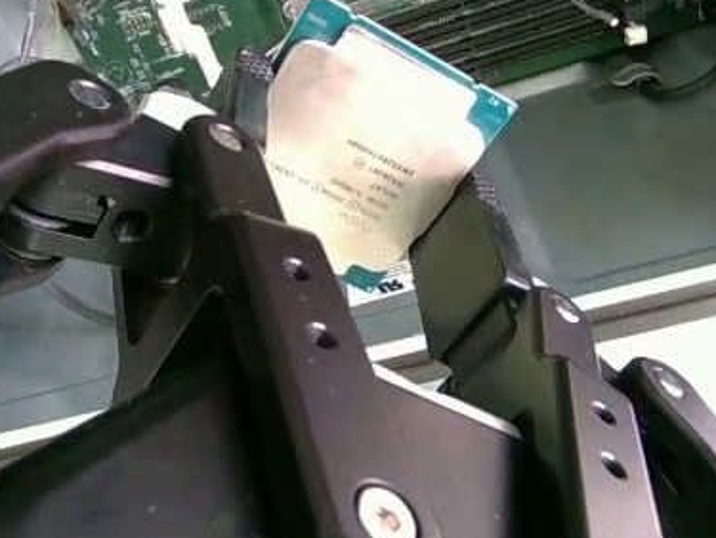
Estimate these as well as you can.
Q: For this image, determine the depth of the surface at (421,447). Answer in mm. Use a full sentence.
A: Along the camera's viewing axis, the surface at (421,447) is 84 millimeters out.
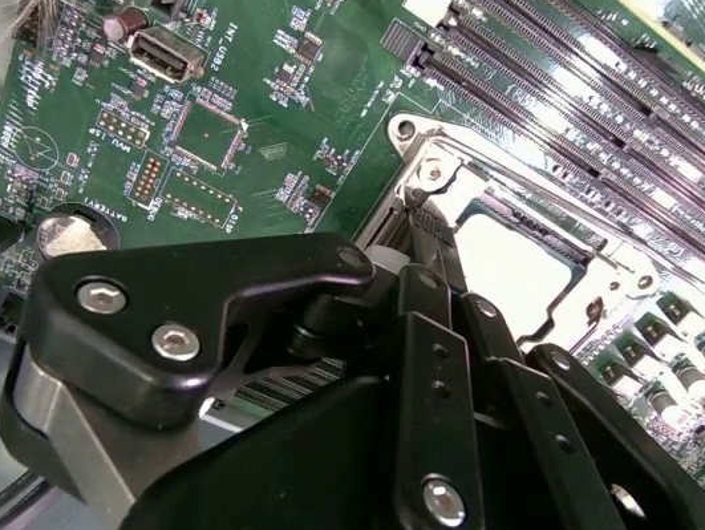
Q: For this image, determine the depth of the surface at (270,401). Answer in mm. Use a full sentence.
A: Along the camera's viewing axis, the surface at (270,401) is 197 millimeters out.
